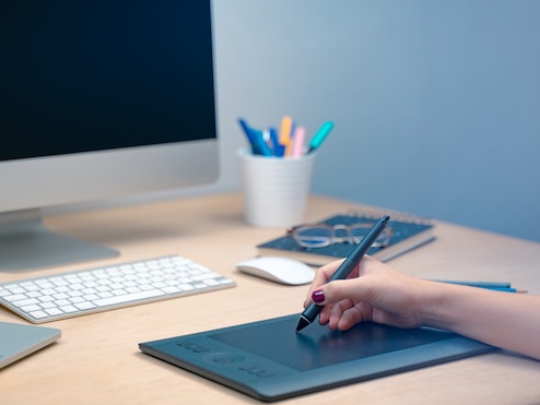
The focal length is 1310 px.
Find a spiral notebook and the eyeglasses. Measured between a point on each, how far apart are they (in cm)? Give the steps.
Spiral notebook: at (333, 251), depth: about 145.4 cm
Eyeglasses: at (336, 235), depth: about 153.5 cm
Offset in the image plane: about 2.1 cm
Depth offset = 153.5 - 145.4 = 8.1 cm
Total distance = sqrt(offset in the image plane^2 + depth offset^2) = sqrt(2.1^2 + 8.1^2) = 8.4 cm
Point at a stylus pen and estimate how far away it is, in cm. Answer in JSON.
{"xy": [345, 267], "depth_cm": 125.5}
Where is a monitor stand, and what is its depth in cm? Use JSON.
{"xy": [21, 241], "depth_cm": 156.6}
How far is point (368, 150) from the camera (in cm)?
195.1
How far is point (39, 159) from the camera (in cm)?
149.4
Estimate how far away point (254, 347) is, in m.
1.186
